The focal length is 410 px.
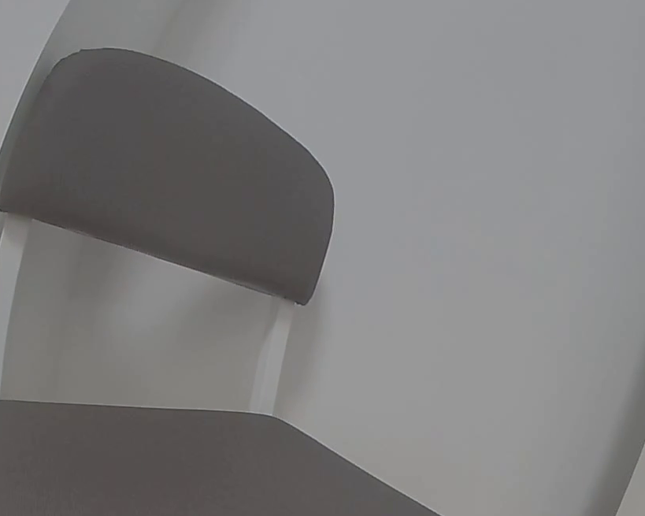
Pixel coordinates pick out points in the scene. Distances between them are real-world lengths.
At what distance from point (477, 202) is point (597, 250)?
33.8cm

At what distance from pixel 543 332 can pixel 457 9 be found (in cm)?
68.7

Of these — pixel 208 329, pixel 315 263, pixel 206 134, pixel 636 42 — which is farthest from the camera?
pixel 636 42

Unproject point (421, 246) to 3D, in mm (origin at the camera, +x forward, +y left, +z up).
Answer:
(727, -175, 23)

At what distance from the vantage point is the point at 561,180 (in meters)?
0.793

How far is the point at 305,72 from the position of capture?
700mm

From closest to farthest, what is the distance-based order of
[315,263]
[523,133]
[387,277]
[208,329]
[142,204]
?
1. [142,204]
2. [315,263]
3. [208,329]
4. [387,277]
5. [523,133]

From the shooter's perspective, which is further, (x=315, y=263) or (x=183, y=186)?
(x=315, y=263)

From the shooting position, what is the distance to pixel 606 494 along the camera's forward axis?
2.631 feet

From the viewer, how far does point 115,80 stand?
40.1 centimetres

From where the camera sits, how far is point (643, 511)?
1.673ft

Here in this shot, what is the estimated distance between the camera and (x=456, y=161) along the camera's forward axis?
2.444 ft

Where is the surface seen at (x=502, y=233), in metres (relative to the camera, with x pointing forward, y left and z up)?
(0.761, -0.346, 0.060)

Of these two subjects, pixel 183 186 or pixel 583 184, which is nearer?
pixel 183 186

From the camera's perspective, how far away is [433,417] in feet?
2.359

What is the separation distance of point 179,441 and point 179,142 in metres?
0.302

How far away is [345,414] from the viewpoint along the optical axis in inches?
27.08

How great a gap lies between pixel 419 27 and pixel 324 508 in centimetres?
80.1

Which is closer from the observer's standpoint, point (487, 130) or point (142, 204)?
point (142, 204)

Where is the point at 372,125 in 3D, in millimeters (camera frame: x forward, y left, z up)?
(718, -80, 231)

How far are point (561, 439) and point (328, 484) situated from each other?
733 mm

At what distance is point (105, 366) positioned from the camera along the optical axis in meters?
0.608

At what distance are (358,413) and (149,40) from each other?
27.67 inches
